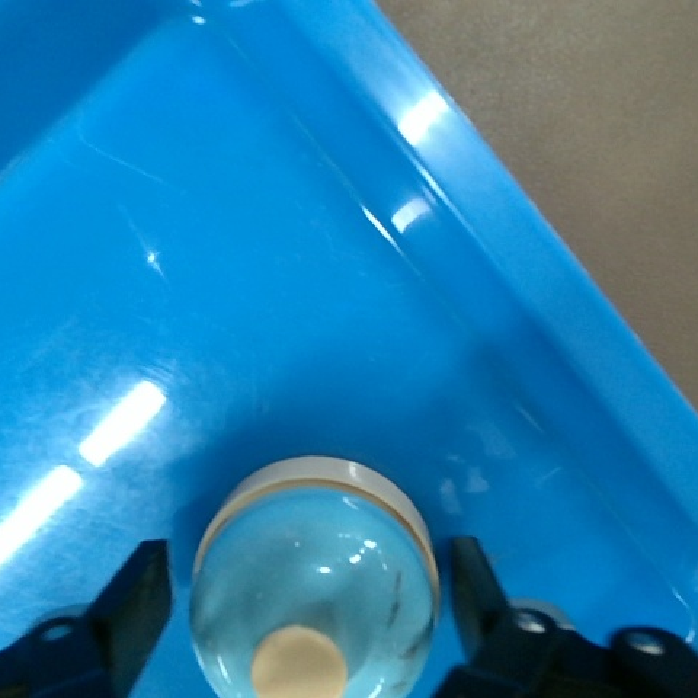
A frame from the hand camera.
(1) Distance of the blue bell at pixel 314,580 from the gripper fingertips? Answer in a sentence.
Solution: Measured from the fingertips, the blue bell at pixel 314,580 is 1.8 in away.
